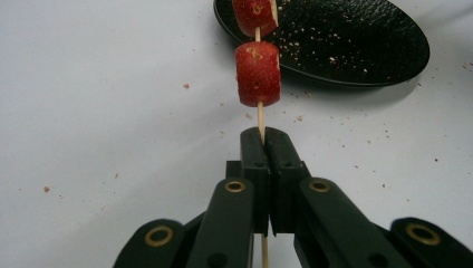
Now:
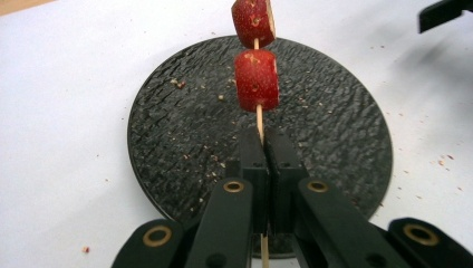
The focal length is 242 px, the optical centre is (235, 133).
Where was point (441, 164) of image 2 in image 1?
[465, 67]
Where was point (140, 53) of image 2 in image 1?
out of view
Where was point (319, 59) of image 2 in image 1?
out of view
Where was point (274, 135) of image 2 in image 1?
on the gripper
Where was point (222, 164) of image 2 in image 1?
[290, 43]
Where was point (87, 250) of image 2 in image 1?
[187, 86]
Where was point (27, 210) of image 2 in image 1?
[132, 60]
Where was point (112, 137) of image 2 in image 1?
[192, 27]
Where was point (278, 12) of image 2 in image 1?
out of view
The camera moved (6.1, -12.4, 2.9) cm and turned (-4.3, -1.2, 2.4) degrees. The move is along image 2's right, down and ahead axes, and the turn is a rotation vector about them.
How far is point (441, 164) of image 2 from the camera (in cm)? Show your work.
In image 1: (465, 67)
Lens distortion: small
With the camera's turn undone = (465, 67) rotated by (4.3, 1.2, -2.4) degrees = (477, 35)
Disparity in y = 35 - 164 = -129 px
Pixels from centre = 35 - 133 = -98 px
Depth = (focal length * move down - pixels from centre * move ahead) / disparity = (242 * (-12.4) - (-98) * 2.9) / (-129) = (-3000.8 - (-284.2)) / (-129) = -2716.6 / (-129) = 21.1 cm
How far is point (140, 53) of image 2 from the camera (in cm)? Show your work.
In image 1: out of view, so can't triangulate
Depth by eye: about 25.8 cm
